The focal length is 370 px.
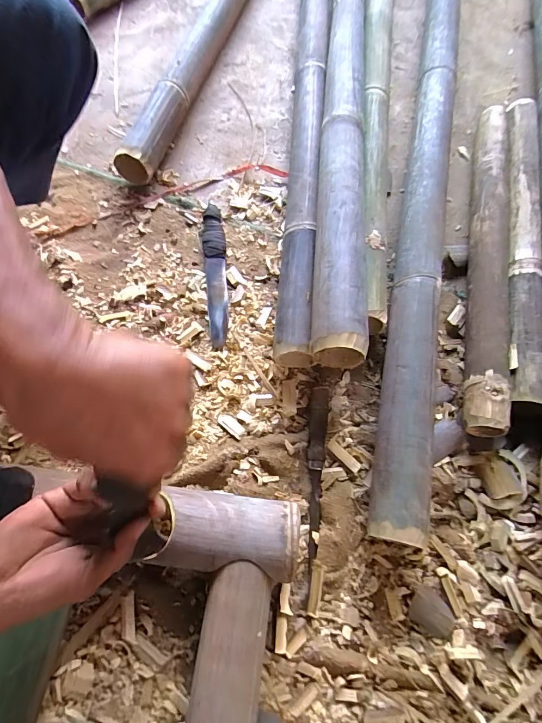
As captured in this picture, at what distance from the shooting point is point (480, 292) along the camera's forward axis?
54.1 centimetres

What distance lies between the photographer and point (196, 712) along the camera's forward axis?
1.132 feet

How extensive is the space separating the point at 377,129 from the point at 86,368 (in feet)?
2.20

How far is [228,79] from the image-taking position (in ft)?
2.57

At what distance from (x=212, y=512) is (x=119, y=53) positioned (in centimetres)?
95.3

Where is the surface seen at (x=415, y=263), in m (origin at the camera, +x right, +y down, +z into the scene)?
(0.213, -0.144, 0.545)

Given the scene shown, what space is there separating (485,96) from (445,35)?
0.15 meters

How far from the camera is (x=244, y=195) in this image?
66.7cm

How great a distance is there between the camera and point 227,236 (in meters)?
0.63

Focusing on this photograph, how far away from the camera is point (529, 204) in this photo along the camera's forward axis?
0.61 meters

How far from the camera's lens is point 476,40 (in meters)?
0.88

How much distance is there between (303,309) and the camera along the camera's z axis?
506 millimetres

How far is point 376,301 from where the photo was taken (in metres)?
0.52

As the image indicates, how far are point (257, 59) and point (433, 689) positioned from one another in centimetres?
111.4

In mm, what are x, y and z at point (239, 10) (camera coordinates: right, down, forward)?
(-73, -811, 854)

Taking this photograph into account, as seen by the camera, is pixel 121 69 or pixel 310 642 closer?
pixel 310 642

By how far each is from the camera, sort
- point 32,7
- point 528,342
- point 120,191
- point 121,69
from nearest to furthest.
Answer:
point 32,7 → point 528,342 → point 120,191 → point 121,69

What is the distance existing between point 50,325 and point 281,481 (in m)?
0.36

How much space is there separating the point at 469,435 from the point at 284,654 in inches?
13.80

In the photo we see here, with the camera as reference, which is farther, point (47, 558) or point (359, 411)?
point (359, 411)

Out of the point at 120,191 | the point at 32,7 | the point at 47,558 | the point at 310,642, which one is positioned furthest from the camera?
the point at 120,191

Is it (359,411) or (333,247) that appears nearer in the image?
(333,247)

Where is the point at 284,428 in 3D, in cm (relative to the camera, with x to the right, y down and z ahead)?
(1.9, 9.2, 51.0)
